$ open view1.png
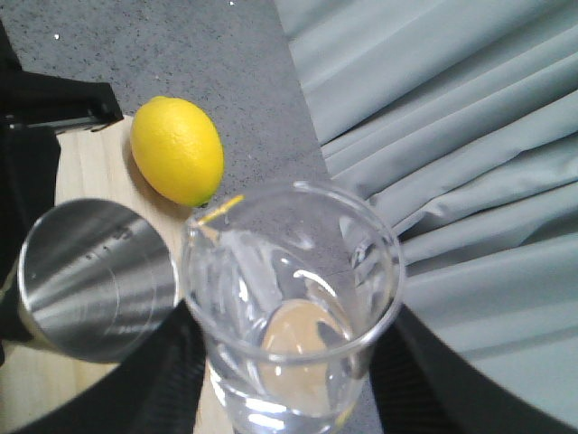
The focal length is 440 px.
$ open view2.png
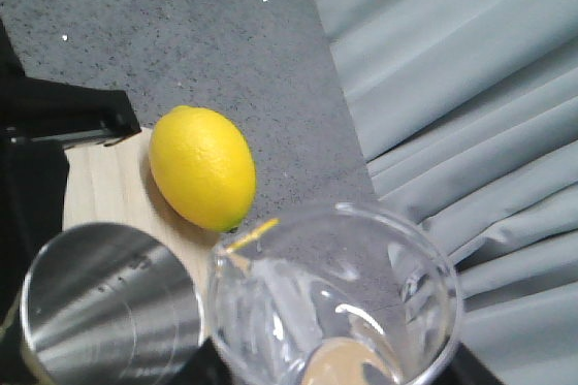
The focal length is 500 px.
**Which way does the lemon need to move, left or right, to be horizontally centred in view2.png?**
Right

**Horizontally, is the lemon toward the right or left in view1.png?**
Left

